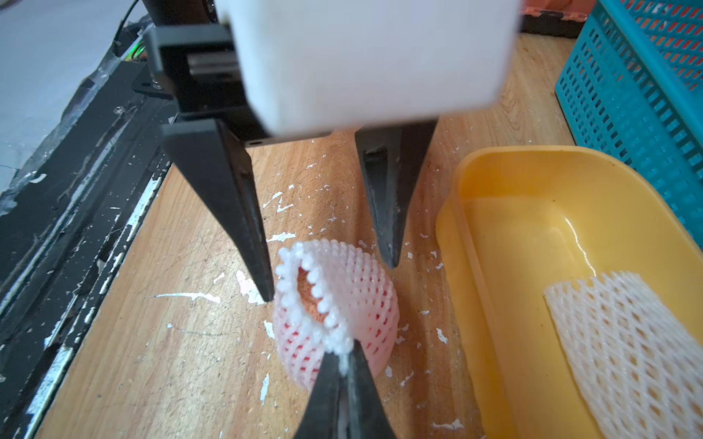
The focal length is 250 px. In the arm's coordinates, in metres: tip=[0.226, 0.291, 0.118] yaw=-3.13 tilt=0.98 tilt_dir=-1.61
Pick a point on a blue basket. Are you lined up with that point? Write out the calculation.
Blue basket: at (631, 79)
Where the gripper would land, going straight down: (333, 358)
Offset right in the picture: about 0.257 m
Offset up in the picture: about 0.208 m
Picture right, in the arm's axes = (cos(yaw), sin(yaw)) = (cos(-3.13), sin(-3.13)) = (-1.000, -0.012)
Picture up, in the arm's axes = (-sin(yaw), cos(yaw)) = (0.012, -1.000)
Move = offset right * picture right + offset up * picture up = 0.257 * (-1.000, -0.012) + 0.208 * (0.012, -1.000) = (-0.255, -0.211) m
New position = tip + move = (0.226, 0.291) + (-0.255, -0.211) = (-0.029, 0.080) m
Distance to move = sqrt((-0.255)^2 + (-0.211)^2) = 0.331 m
Lined up (within 0.02 m)? 0.331 >= 0.02, so no
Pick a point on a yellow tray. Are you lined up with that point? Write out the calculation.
Yellow tray: at (550, 215)
Where the gripper would land, going straight down: (333, 358)
Offset right in the picture: about 0.214 m
Offset up in the picture: about 0.121 m
Picture right, in the arm's axes = (cos(yaw), sin(yaw)) = (cos(-3.13), sin(-3.13)) = (-1.000, -0.012)
Picture up, in the arm's axes = (-sin(yaw), cos(yaw)) = (0.012, -1.000)
Move = offset right * picture right + offset up * picture up = 0.214 * (-1.000, -0.012) + 0.121 * (0.012, -1.000) = (-0.213, -0.124) m
New position = tip + move = (0.226, 0.291) + (-0.213, -0.124) = (0.013, 0.167) m
Distance to move = sqrt((-0.213)^2 + (-0.124)^2) = 0.246 m
Lined up (within 0.02 m)? 0.246 >= 0.02, so no
